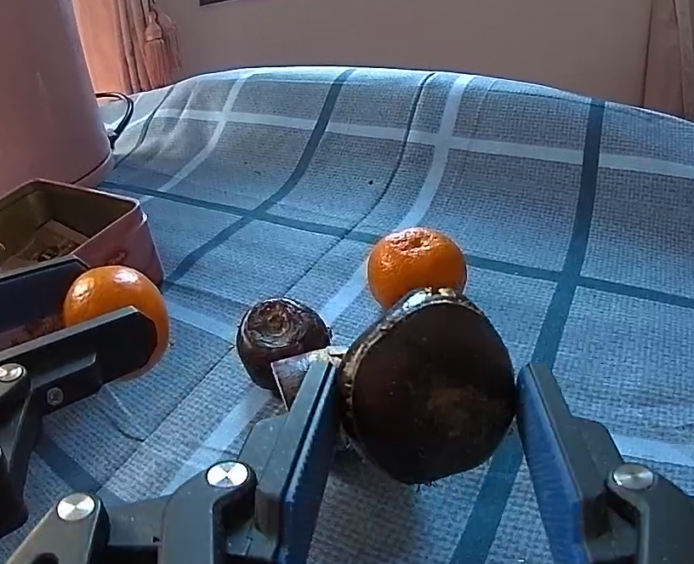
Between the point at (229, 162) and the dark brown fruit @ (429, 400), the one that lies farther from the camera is the point at (229, 162).
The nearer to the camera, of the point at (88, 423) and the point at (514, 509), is the point at (514, 509).
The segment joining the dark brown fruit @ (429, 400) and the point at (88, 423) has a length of 175 millimetres.
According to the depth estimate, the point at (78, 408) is 219 millimetres from the camera.
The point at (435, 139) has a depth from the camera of 359 millimetres.
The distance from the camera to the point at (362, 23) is 1263 millimetres.
